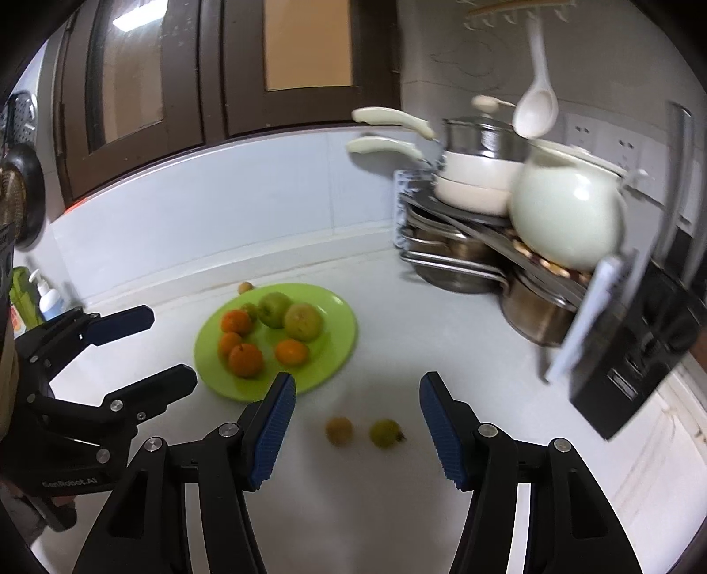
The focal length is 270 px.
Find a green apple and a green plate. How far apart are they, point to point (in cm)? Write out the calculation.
Green apple: at (273, 305), depth ≈ 34.0 cm
Green plate: at (330, 351), depth ≈ 31.6 cm
Gap across the image ≈ 9.3 cm
Depth gap = 34.0 − 31.6 = 2.4 cm
Total distance = √(gap across the image² + depth gap²) = √(9.3² + 2.4²) = 9.6 cm
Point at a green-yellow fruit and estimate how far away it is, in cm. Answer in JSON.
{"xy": [386, 433], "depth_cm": 22.0}
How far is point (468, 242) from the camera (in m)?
0.361
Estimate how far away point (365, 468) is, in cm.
21.3
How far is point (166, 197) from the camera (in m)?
0.351
